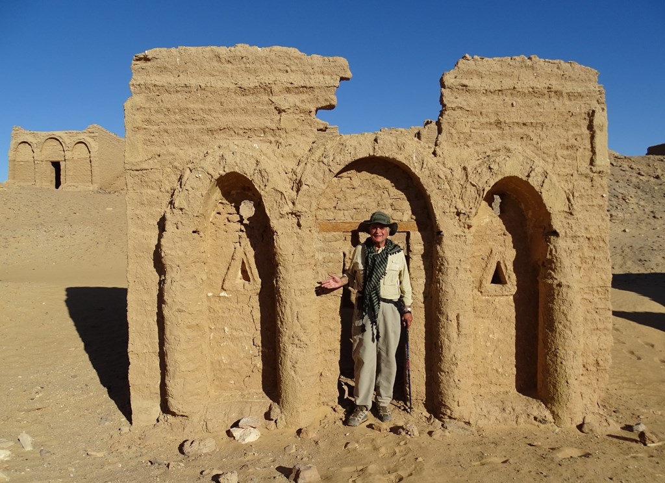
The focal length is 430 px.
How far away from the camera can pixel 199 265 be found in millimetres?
4539

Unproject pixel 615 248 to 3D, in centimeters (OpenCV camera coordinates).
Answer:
(1289, 31, 1948)

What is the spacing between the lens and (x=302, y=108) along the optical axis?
4.55 m

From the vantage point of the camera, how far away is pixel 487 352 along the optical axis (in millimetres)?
4805

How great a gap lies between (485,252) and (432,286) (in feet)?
2.52

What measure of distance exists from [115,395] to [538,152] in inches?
228

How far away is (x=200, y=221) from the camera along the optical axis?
14.7 ft

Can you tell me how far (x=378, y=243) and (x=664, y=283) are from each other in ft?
44.5

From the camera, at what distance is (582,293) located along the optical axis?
15.2 ft

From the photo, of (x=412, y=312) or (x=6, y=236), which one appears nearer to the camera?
(x=412, y=312)

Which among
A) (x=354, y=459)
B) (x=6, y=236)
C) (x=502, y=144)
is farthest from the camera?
(x=6, y=236)

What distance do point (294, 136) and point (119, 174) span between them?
2146cm

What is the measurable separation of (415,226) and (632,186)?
27.6 m

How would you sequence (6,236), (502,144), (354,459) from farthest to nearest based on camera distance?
(6,236) → (502,144) → (354,459)

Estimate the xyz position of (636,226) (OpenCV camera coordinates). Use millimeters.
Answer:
(15775, -793, 22219)

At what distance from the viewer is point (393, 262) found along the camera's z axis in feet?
14.3

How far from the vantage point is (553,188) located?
453 centimetres

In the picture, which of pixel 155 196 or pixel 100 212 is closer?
pixel 155 196

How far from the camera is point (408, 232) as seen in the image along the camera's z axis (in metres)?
4.66

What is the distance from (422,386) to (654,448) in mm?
2208

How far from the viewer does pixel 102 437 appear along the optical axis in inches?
174

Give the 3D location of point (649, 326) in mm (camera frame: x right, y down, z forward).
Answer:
(6252, 1687, 8445)
